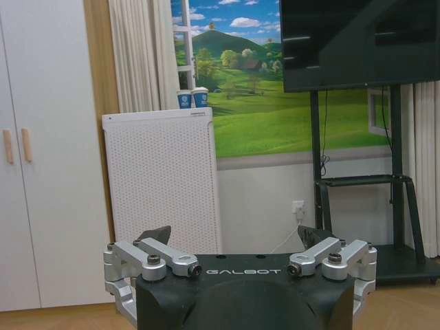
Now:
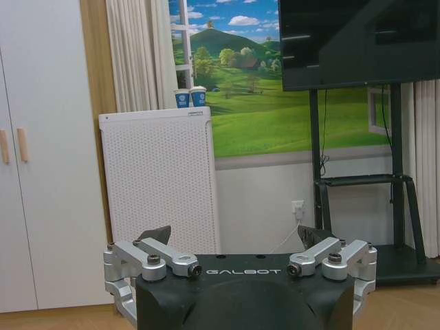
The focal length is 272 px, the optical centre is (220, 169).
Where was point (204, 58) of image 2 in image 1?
[206, 59]
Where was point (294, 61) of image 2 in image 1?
[295, 62]
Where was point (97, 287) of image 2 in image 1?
[99, 285]
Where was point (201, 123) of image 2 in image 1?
[203, 124]
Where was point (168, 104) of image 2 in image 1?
[170, 105]
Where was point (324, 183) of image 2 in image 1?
[324, 183]
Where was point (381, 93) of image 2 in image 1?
[381, 95]
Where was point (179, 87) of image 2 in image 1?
[181, 88]
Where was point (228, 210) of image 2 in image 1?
[229, 209]
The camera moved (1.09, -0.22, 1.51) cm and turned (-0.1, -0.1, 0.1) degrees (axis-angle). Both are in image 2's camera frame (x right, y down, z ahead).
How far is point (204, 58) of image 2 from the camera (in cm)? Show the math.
Match in image 1: (206, 59)
Lens distortion: small
Without the rotation = (206, 59) rotated by (0.1, 0.1, -0.1) degrees = (206, 58)
Shift in x = 206 - 204 = 2 px, too small to triangulate
Depth by eye ~ 175.7 cm
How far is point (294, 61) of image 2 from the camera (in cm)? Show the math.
Match in image 1: (295, 62)
Lens distortion: small
Without the rotation = (295, 62) rotated by (0.1, 0.1, -0.1) degrees = (295, 61)
Shift in x = 295 - 294 = 1 px, too small to triangulate
Depth by eye ~ 153.2 cm
